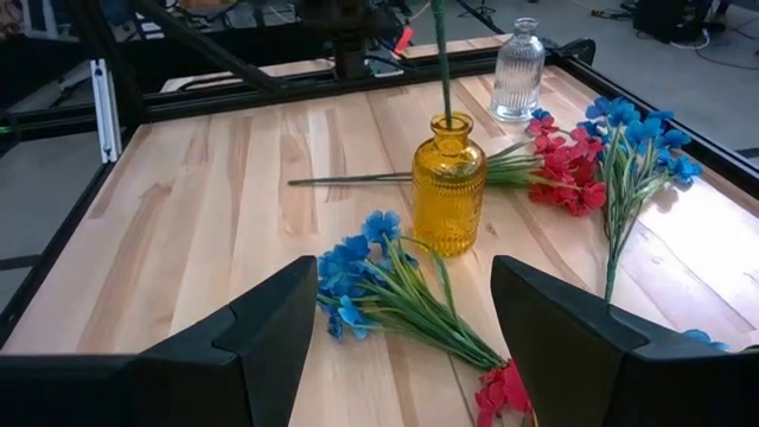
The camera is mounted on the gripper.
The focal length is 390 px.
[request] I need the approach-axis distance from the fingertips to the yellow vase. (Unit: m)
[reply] About 0.210 m along the axis.
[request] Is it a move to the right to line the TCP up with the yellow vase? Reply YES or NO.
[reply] YES
